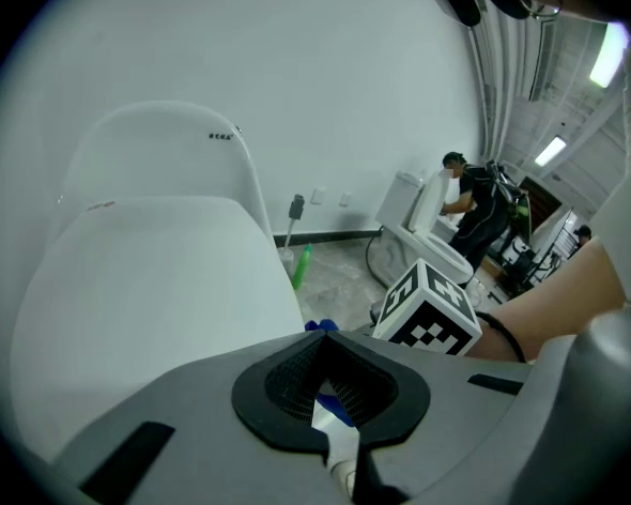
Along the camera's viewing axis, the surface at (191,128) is 23.4 centimeters out.
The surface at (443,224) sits 135.0 centimeters from the camera.
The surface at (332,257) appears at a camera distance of 114.3 centimeters.
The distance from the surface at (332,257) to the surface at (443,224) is 122.2 centimeters.
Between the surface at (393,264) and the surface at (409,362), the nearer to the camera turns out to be the surface at (409,362).
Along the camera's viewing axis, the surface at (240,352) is 7.3 centimeters out.
